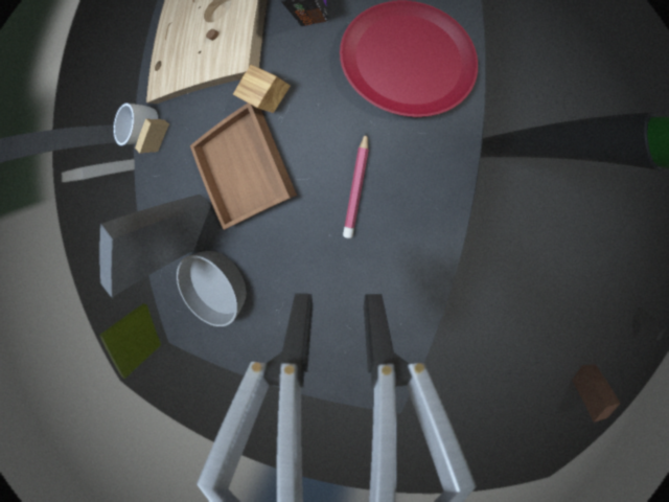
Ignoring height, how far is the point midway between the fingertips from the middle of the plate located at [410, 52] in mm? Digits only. 204
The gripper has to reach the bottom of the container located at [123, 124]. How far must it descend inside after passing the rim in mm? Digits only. 50
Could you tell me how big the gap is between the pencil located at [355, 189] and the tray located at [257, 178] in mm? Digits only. 63
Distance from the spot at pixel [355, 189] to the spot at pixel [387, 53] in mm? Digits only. 159
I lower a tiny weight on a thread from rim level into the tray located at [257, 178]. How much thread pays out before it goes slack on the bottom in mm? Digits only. 17
